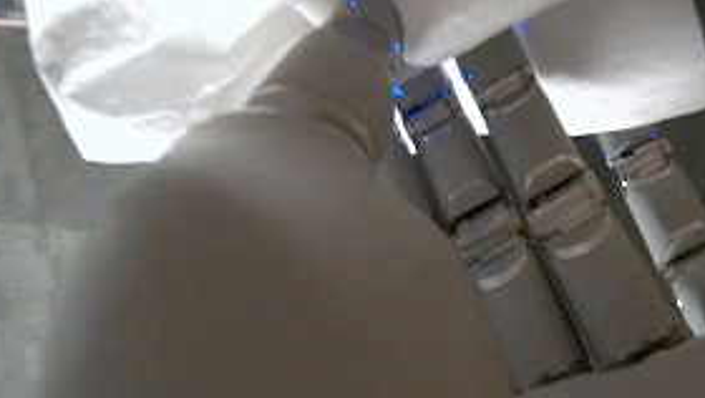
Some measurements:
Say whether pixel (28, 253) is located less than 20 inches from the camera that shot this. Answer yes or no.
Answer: no
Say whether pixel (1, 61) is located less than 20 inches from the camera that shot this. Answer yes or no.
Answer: no
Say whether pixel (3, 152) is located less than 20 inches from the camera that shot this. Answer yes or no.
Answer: no
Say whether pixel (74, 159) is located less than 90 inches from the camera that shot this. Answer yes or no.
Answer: yes
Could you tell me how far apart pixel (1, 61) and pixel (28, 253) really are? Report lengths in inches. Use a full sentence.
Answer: Going straight from pixel (1, 61) to pixel (28, 253) covers 10.2 inches.
